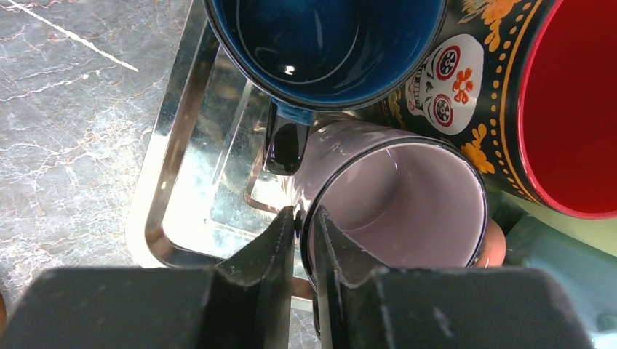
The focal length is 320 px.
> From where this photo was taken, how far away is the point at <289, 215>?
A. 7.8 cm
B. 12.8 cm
B
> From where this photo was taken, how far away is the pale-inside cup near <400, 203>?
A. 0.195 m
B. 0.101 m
A
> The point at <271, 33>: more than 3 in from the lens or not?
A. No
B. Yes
B
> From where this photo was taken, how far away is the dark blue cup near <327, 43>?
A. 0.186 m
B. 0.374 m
A
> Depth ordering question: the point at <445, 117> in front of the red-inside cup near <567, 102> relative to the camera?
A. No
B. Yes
B
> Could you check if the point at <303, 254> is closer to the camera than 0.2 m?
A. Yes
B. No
A
